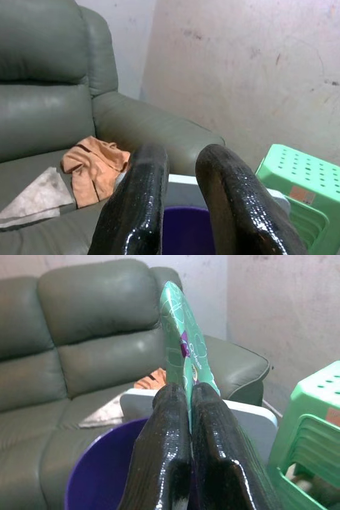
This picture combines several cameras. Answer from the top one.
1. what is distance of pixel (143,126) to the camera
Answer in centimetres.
The depth is 88.1 cm.
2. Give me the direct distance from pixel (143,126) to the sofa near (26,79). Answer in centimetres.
roughly 44.3 cm
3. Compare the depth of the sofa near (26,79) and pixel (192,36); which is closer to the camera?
The sofa near (26,79) is nearer the lens.
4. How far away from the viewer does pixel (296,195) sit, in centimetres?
Somewhere near 67.2 cm.
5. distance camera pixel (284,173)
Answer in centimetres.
Somewhere near 69.6 cm.
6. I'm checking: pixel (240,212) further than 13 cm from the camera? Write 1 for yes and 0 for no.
0
